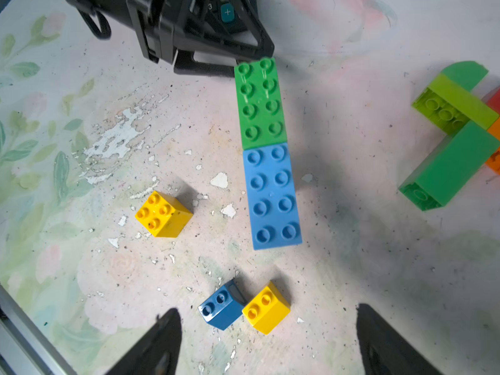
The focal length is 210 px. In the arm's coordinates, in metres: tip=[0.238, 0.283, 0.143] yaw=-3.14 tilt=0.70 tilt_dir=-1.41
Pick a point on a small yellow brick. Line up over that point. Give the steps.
Small yellow brick: pixel (265, 308)
Where the gripper would land: (281, 276)
Offset right in the image: about -0.013 m
Offset up in the image: about -0.023 m
Image right, in the arm's axes = (cos(yaw), sin(yaw)) = (cos(-3.14), sin(-3.14)) = (-1.000, -0.002)
Image up, in the arm's axes = (-sin(yaw), cos(yaw)) = (0.002, -1.000)
Move = offset right * image right + offset up * image up = -0.013 * (-1.000, -0.002) + (-0.023) * (0.002, -1.000) = (0.013, 0.023) m
Goal = tip + move = (0.238, 0.283) + (0.013, 0.023) = (0.251, 0.306) m
Distance to move = sqrt(0.013^2 + 0.023^2) = 0.026 m
Already lined up (within 0.02 m)? 0.026 >= 0.02, so no
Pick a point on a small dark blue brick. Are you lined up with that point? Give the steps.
Small dark blue brick: pixel (220, 308)
Where the gripper would land: (281, 276)
Offset right in the image: about -0.055 m
Offset up in the image: about -0.024 m
Image right, in the arm's axes = (cos(yaw), sin(yaw)) = (cos(-3.14), sin(-3.14)) = (-1.000, -0.002)
Image up, in the arm's axes = (-sin(yaw), cos(yaw)) = (0.002, -1.000)
Move = offset right * image right + offset up * image up = -0.055 * (-1.000, -0.002) + (-0.024) * (0.002, -1.000) = (0.055, 0.024) m
Goal = tip + move = (0.238, 0.283) + (0.055, 0.024) = (0.293, 0.307) m
Distance to move = sqrt(0.055^2 + 0.024^2) = 0.060 m
Lined up (within 0.02 m)? 0.060 >= 0.02, so no
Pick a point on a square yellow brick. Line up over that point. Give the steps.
Square yellow brick: pixel (162, 214)
Where the gripper would land: (281, 276)
Offset right in the image: about -0.113 m
Offset up in the image: about 0.056 m
Image right, in the arm's axes = (cos(yaw), sin(yaw)) = (cos(-3.14), sin(-3.14)) = (-1.000, -0.002)
Image up, in the arm's axes = (-sin(yaw), cos(yaw)) = (0.002, -1.000)
Move = offset right * image right + offset up * image up = -0.113 * (-1.000, -0.002) + 0.056 * (0.002, -1.000) = (0.113, -0.056) m
Goal = tip + move = (0.238, 0.283) + (0.113, -0.056) = (0.351, 0.227) m
Distance to move = sqrt(0.113^2 + (-0.056)^2) = 0.126 m
Already lined up (within 0.02 m)? 0.126 >= 0.02, so no
